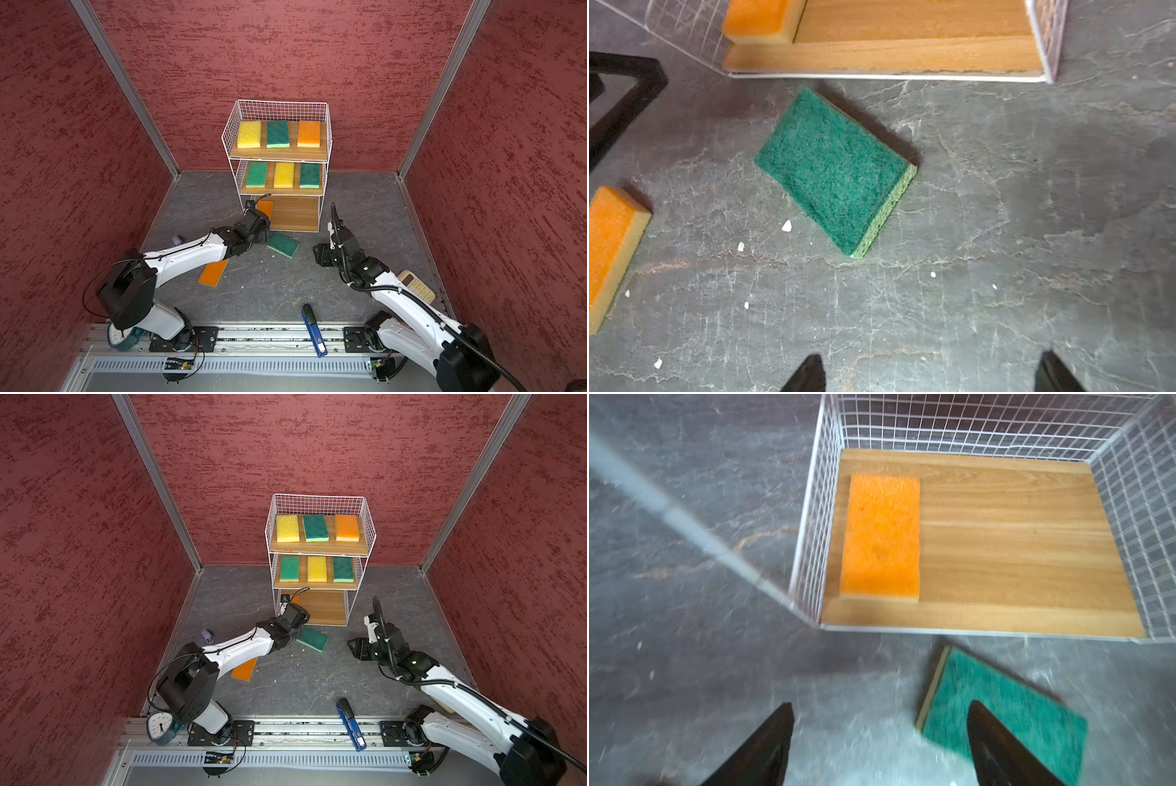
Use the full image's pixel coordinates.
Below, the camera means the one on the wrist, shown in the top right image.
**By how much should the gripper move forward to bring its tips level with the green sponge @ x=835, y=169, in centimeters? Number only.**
16.3

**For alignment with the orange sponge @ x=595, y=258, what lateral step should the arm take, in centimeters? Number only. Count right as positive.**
-30.5

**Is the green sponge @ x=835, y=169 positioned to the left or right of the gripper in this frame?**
left

